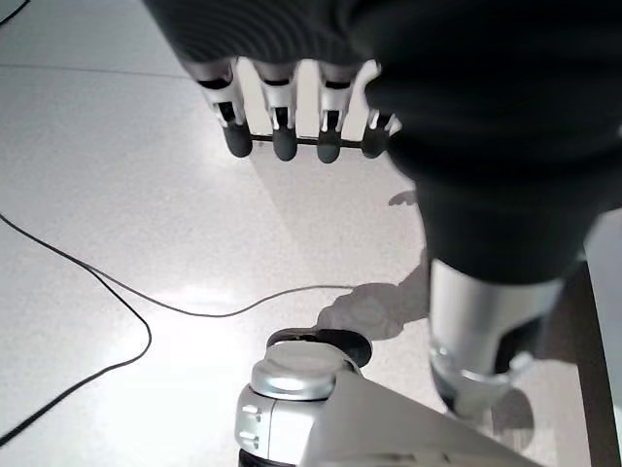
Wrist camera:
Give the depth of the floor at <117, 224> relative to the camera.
~651 millimeters.
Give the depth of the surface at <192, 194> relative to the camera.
~663 millimeters.
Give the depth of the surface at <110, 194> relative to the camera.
~670 millimeters.
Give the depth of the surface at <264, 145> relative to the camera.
~689 millimeters.
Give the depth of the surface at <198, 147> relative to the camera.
~689 millimeters.
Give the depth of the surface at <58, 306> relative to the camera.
~604 millimeters.
